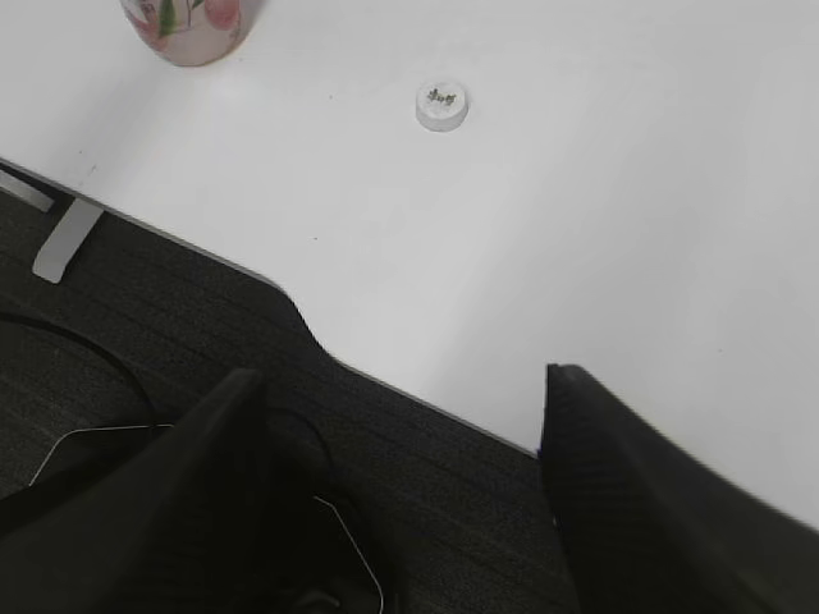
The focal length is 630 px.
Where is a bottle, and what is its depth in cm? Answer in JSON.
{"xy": [192, 32], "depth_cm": 36.7}
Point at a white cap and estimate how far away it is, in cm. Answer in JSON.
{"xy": [442, 105], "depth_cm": 36.1}
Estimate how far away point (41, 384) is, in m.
1.094
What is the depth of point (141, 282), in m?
1.149
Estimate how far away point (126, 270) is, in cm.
115.8
